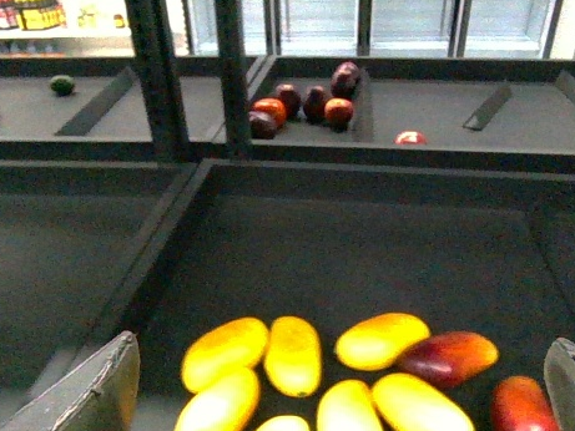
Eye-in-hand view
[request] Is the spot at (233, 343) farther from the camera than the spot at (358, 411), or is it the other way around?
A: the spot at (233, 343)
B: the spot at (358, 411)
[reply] A
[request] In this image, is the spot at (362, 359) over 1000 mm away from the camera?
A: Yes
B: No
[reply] B
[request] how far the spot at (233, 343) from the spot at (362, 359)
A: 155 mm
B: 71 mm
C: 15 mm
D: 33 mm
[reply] A
